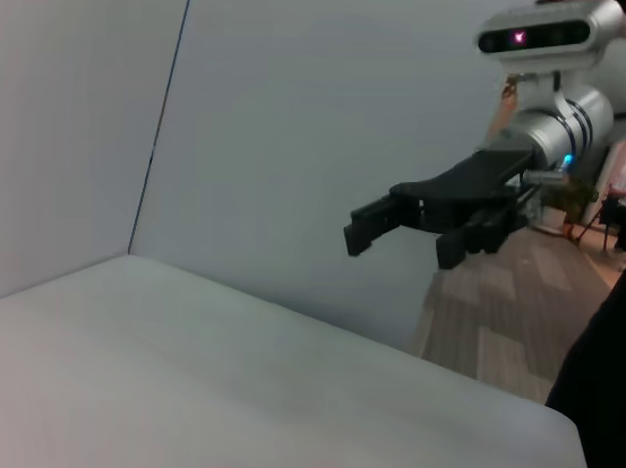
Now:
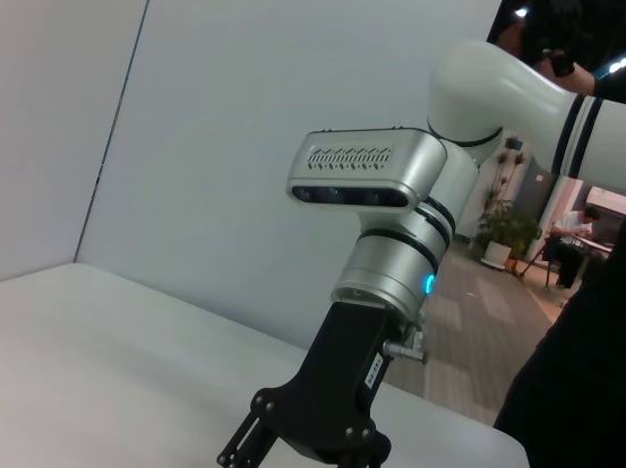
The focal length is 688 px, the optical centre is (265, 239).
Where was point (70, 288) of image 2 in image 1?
[126, 282]
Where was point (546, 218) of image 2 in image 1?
[602, 180]
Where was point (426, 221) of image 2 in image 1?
moved
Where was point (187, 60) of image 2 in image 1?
[228, 55]
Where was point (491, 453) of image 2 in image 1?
[541, 434]
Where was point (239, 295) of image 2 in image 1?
[287, 283]
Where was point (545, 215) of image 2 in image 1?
[601, 177]
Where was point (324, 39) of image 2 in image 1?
[362, 27]
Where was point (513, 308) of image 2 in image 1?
[569, 274]
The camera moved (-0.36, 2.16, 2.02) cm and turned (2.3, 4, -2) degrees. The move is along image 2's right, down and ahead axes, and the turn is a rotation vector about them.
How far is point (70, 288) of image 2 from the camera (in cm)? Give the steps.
In image 1: (126, 282)
Lens distortion: small
Without the rotation = (126, 282) rotated by (-2.3, -4, 2) degrees = (73, 305)
Parallax in y = 305 - 288 = 17 px
Pixels from centre = 305 - 239 = 66 px
Depth = (focal length × move down - pixels from centre × move ahead) / parallax = (688 × 2.16 - 66 × 2.02) / 17 = (1486.08 - 133.32) / 17 = 1352.76 / 17 = 79.6 cm
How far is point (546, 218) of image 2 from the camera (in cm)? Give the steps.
In image 1: (602, 180)
Lens distortion: small
Without the rotation = (602, 180) rotated by (-2.3, -4, 2) degrees = (545, 220)
Parallax in y = 220 - 218 = 2 px, too small to triangulate
Depth ≈ 536.6 cm
